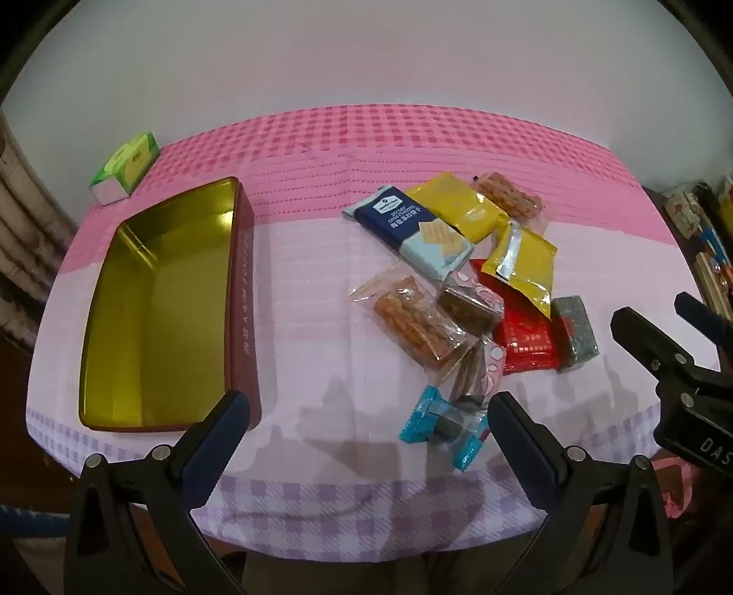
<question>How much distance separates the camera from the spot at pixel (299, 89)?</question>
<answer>around 0.365 m</answer>
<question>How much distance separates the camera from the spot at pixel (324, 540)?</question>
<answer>around 0.146 m</answer>
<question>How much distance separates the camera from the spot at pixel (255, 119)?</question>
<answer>around 0.395 m</answer>
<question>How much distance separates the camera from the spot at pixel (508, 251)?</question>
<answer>around 0.207 m</answer>
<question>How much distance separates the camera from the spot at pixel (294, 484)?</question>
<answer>around 0.165 m</answer>
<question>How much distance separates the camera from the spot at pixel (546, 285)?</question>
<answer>around 0.204 m</answer>
